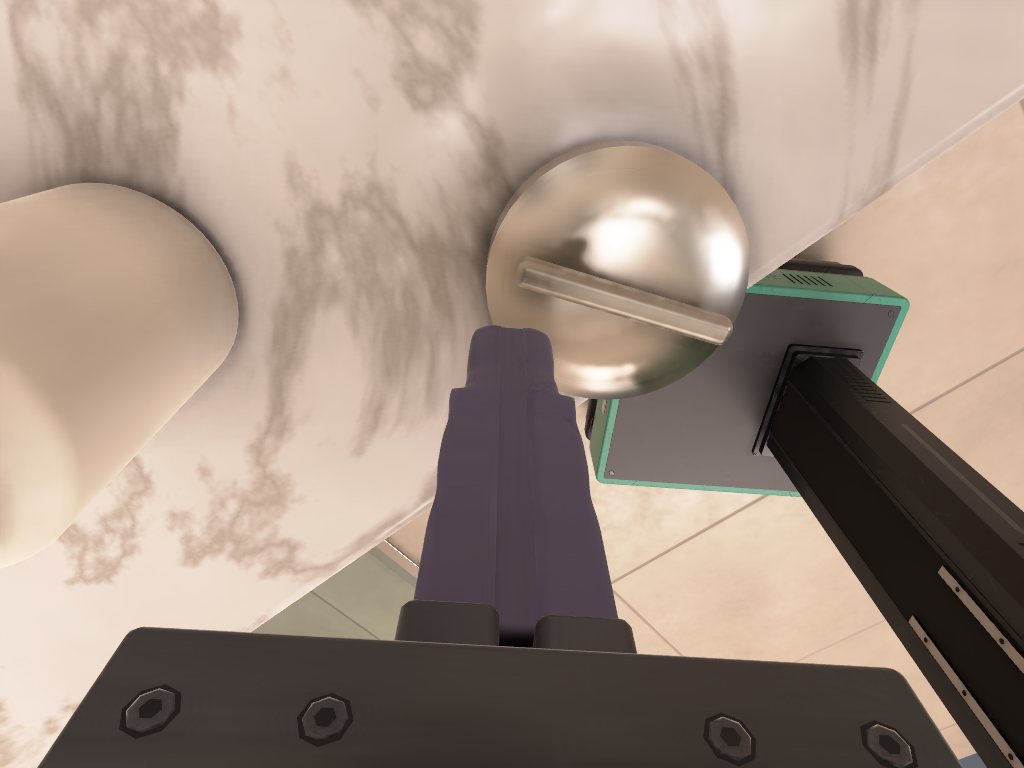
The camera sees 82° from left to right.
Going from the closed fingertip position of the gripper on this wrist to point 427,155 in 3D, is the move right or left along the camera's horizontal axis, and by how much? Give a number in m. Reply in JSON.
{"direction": "left", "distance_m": 0.027}

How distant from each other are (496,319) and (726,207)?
81 mm

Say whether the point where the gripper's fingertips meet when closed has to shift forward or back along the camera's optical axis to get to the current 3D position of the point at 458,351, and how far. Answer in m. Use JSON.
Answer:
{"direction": "forward", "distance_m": 0.057}

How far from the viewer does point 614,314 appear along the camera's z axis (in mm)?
184

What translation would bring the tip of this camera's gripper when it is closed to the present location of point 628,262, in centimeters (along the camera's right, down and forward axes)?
(3.8, -3.0, 1.9)

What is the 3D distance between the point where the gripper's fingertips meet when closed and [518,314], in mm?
33

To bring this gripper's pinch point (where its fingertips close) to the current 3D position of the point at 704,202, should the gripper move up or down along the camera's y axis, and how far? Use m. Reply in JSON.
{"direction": "up", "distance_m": 0.047}

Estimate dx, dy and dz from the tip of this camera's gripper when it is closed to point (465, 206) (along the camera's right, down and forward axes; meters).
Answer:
(-0.015, -0.051, 0.031)

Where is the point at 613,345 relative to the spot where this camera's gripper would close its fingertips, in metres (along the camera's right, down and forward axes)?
(0.035, -0.005, 0.033)

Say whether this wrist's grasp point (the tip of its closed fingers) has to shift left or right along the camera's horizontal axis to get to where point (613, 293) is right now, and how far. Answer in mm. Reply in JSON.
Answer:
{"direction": "right", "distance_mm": 32}

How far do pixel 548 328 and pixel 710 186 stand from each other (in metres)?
0.067

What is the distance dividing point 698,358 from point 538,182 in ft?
0.272

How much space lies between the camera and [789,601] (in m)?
1.574

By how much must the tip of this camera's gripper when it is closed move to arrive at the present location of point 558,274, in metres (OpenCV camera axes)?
(0.015, -0.024, 0.009)

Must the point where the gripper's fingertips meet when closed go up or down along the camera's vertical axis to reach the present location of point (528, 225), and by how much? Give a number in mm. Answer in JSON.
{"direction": "up", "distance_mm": 41}

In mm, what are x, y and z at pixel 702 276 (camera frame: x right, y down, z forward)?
(61, -35, 191)

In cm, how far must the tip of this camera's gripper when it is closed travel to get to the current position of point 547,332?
3.5

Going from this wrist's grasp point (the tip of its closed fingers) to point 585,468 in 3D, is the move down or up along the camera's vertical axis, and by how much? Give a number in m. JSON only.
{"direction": "down", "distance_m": 0.024}

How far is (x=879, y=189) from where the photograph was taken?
7.82 inches

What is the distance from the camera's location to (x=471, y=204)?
0.199 m
